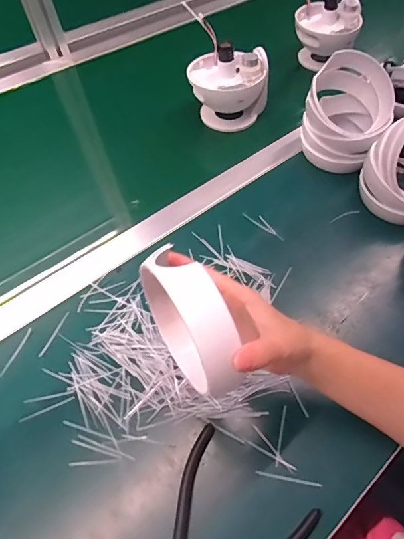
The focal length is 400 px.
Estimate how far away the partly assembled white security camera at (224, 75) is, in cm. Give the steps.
Edge pixels: (202, 13), (209, 128)
Actual size: about 17.8 cm
Size in the image = sqrt((209 - 202)^2 + (128 - 13)^2) = 115 px
Depth = focal length * actual size / size in the image = 400 * 17.8 / 115 = 61.9 cm
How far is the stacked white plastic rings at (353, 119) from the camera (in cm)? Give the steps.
Edge pixels: (347, 49), (347, 174)
Actual size: about 17.7 cm
Size in the image = 174 - 49 = 125 px
Depth = focal length * actual size / size in the image = 400 * 17.7 / 125 = 56.6 cm
